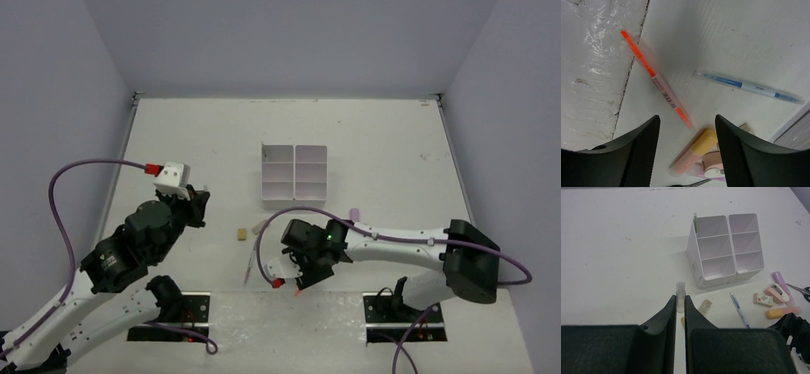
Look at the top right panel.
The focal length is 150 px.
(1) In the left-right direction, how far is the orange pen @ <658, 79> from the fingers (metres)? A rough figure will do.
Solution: Left by 0.03 metres
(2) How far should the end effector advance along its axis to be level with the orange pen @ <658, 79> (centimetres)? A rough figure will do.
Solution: 3 centimetres
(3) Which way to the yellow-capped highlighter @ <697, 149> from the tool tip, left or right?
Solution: Right
